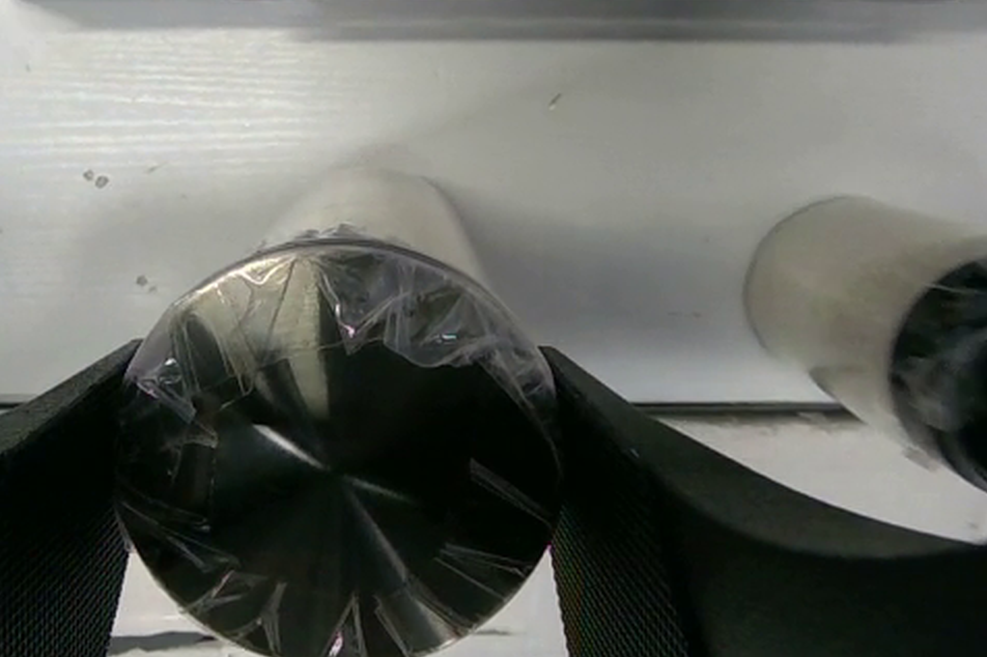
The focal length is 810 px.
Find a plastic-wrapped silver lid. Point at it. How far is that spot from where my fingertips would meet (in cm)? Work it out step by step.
Where the fingertips would meet: at (341, 360), depth ≈ 14.9 cm
Plastic-wrapped silver lid: at (343, 475), depth ≈ 11.3 cm
Ahead = object depth - fingertip depth = 11.3 - 14.9 = -3.6 cm
Right of the fingertips ≈ 0.2 cm
Down from the fingertips ≈ 1.2 cm
Total distance = √(ahead² + right² + down²) = √((-3.6)² + 0.2² + 1.2²) = 3.8 cm
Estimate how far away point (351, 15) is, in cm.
27.7
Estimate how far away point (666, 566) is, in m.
0.076
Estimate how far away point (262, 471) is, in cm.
11.4
